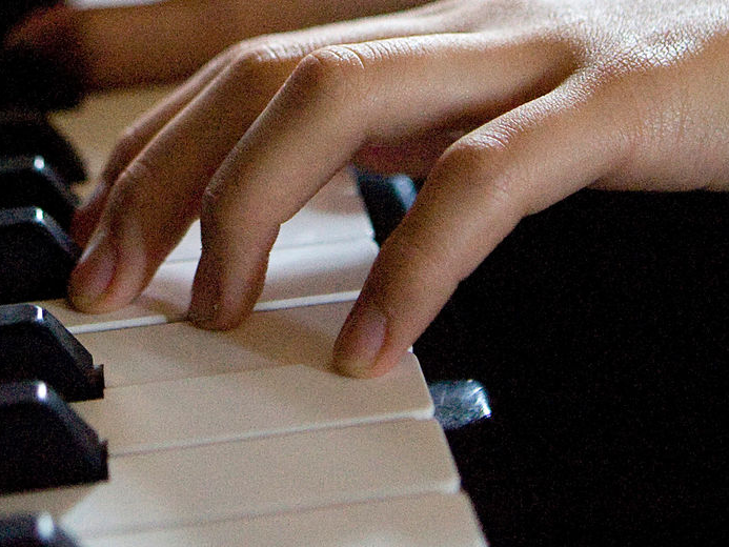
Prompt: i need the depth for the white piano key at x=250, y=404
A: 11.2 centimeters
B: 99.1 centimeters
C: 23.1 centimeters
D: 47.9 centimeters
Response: C

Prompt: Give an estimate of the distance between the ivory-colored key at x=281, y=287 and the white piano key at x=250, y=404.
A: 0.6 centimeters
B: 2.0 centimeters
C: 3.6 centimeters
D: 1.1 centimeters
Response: C

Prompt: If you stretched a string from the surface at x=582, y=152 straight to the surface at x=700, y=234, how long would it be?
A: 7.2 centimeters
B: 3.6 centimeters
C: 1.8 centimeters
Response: A

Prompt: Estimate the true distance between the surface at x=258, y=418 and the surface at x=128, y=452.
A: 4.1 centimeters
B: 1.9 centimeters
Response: B

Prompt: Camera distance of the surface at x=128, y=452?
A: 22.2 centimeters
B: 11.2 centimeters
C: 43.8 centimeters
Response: A

